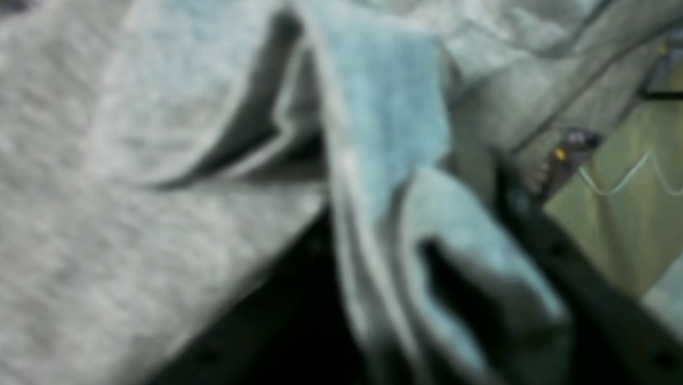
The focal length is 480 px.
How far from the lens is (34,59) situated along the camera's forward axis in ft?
0.406

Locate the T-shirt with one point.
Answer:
(399, 151)

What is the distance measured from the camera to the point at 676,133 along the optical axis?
1.268 metres

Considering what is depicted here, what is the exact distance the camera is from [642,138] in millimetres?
1231

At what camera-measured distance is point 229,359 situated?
0.068 metres

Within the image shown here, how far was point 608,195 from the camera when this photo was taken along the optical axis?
4.035 ft

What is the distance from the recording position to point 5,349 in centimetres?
12.3

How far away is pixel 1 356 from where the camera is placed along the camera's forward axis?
122 mm
